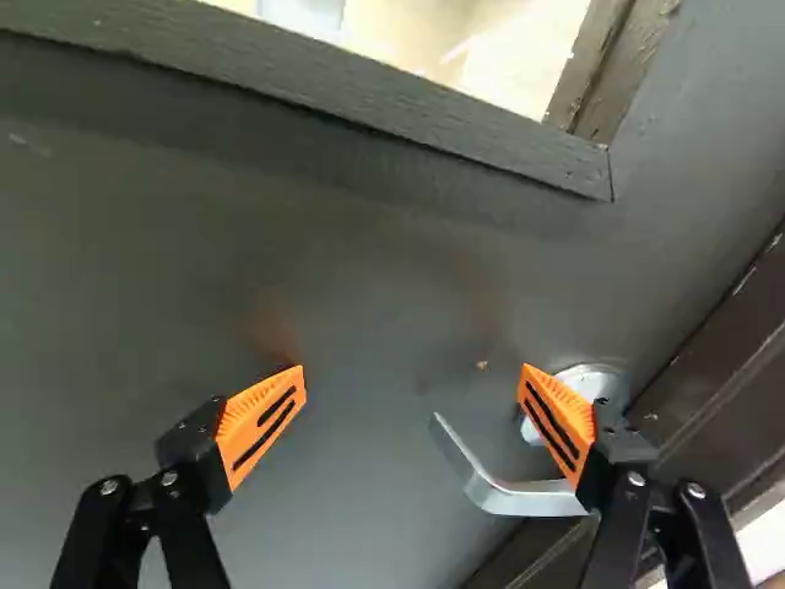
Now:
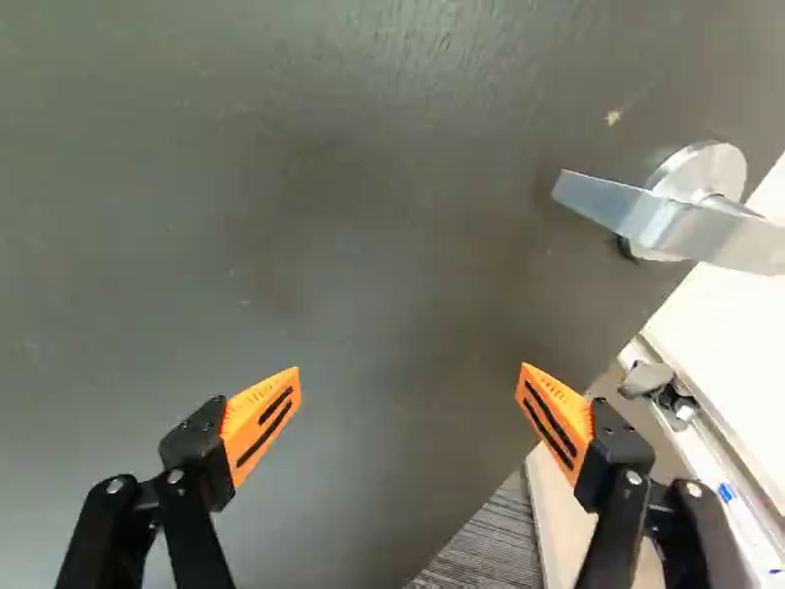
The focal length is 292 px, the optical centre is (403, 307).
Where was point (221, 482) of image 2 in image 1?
on the gripper
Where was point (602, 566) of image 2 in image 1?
on the gripper
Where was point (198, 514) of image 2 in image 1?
on the gripper
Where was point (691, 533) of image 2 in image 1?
on the gripper
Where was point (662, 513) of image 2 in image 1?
on the gripper
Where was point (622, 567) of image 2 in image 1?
on the gripper
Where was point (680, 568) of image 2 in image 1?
on the gripper
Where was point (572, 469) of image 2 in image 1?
on the gripper
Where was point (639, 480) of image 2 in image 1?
on the gripper
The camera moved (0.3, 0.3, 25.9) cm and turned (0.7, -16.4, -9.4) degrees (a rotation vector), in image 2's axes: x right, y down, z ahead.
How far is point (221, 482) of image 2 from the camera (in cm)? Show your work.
Match in image 1: it moves with the camera, so can't triangulate
Depth by eye: about 11.5 cm
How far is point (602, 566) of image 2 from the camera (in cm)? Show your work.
Match in image 1: it moves with the camera, so can't triangulate
Depth by eye: about 7.8 cm
